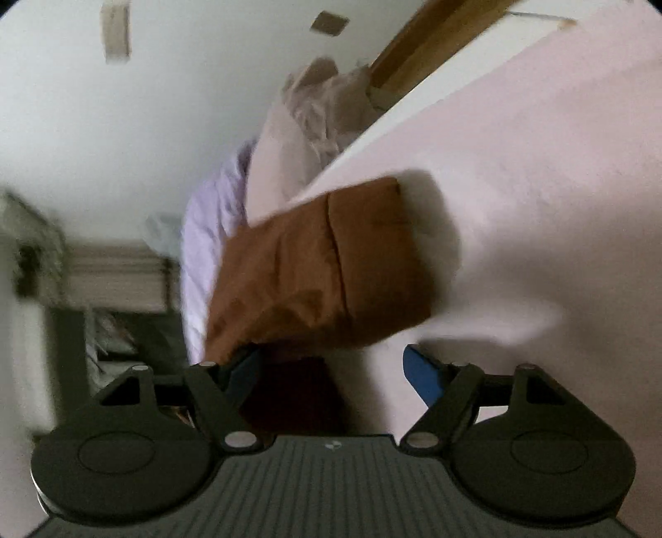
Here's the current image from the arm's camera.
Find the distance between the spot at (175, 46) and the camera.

68.0 cm

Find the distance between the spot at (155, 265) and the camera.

235.5 cm

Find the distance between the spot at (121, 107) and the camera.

89.3 cm

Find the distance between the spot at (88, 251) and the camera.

213.6 cm

